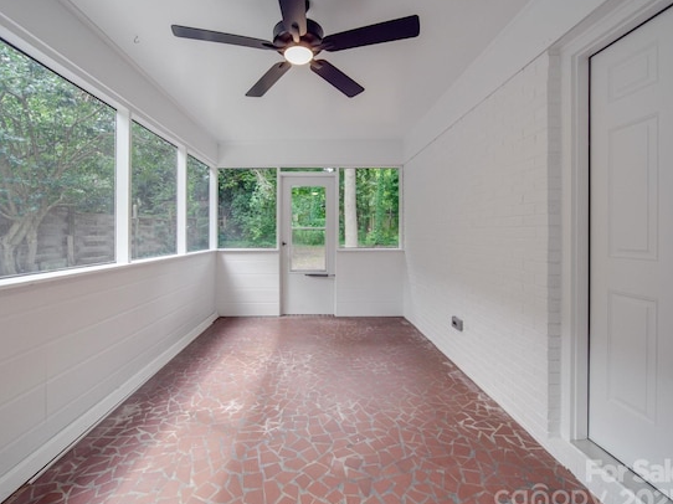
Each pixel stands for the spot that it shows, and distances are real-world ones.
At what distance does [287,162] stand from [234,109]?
1265 mm

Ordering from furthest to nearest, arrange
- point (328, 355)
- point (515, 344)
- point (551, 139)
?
point (328, 355), point (515, 344), point (551, 139)

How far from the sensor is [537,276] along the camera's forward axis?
1.86m

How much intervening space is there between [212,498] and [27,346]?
1.18m

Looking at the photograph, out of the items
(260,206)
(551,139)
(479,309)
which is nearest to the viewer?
(551,139)

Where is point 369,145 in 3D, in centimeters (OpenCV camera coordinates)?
(46, -161, 438)

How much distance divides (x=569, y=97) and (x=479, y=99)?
2.62ft

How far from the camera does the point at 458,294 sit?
9.45 ft

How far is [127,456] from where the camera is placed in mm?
1626

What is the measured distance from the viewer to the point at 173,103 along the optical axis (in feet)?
9.47

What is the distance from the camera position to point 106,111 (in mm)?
2062

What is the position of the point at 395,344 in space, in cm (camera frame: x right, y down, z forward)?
(63, 101, 343)

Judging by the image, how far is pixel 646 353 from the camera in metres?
1.47

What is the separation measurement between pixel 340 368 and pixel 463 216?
178 cm

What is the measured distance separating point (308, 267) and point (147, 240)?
7.91ft

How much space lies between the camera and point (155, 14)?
5.55 ft

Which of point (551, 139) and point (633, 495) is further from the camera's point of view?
point (551, 139)

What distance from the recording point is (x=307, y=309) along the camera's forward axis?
15.2 ft

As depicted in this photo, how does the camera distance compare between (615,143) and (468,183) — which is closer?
(615,143)

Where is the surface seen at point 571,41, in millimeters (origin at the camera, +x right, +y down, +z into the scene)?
(1248, -1136, 1615)

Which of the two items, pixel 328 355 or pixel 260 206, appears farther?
pixel 260 206

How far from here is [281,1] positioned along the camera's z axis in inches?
52.8

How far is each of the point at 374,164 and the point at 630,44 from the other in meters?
3.10
